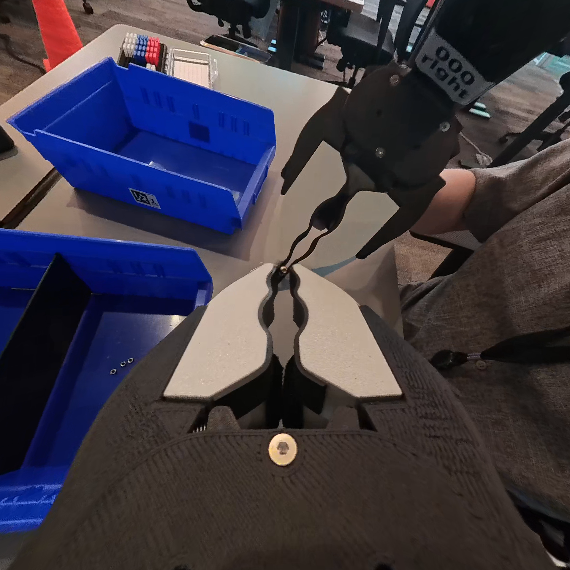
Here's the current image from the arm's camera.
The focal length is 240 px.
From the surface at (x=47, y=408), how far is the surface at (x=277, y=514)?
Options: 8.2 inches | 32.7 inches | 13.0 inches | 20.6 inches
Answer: 13.0 inches
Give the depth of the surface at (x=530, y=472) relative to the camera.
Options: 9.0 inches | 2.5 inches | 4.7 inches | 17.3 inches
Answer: 9.0 inches
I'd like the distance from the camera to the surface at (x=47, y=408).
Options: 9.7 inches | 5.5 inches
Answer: 9.7 inches
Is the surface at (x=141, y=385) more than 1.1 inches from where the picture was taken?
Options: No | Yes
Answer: Yes
